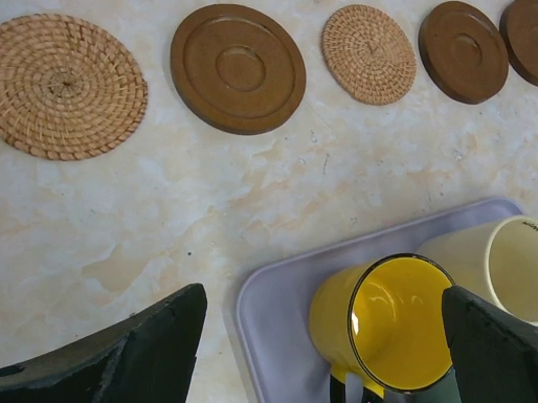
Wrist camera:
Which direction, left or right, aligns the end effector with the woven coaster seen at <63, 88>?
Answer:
Left
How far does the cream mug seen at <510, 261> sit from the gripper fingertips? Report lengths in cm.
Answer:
Approximately 24.1 centimeters
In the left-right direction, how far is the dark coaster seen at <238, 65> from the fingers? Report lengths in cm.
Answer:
Left by 7.1 centimeters
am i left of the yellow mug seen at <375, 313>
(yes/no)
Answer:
Yes
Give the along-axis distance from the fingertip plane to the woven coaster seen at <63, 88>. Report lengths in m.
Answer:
Approximately 0.183 meters
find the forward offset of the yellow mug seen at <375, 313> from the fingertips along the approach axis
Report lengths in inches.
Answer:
Approximately 3.6 inches
